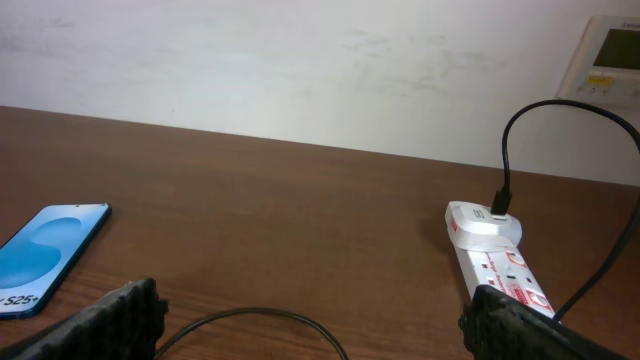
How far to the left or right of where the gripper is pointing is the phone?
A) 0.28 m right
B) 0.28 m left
B)
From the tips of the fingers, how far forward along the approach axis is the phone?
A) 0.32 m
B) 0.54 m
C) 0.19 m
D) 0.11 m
C)
